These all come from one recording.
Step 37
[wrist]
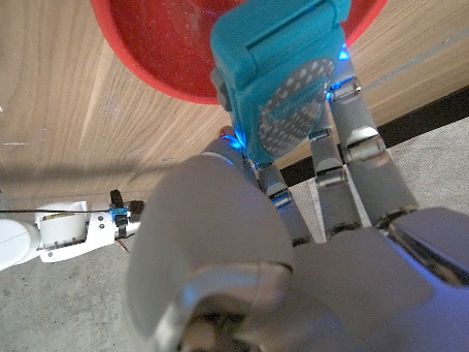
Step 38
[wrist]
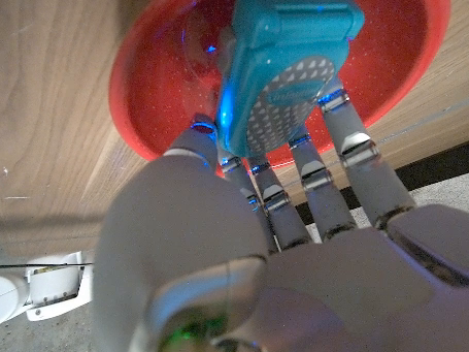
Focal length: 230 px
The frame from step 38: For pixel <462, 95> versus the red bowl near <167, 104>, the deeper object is pixel <462, 95>.
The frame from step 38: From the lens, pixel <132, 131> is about 119 mm away.
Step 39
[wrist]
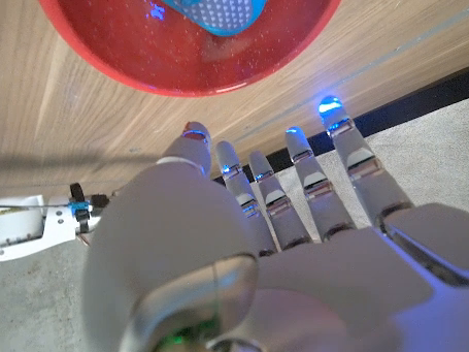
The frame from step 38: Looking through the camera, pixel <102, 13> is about 120 mm away.
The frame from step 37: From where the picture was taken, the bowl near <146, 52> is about 154 mm away.
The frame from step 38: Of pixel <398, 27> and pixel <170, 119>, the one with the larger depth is pixel <170, 119>.
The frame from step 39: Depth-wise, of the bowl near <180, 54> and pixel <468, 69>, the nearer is the bowl near <180, 54>.
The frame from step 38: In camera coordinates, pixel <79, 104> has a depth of 173 mm.
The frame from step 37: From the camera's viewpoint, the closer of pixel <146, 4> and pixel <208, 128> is pixel <146, 4>.
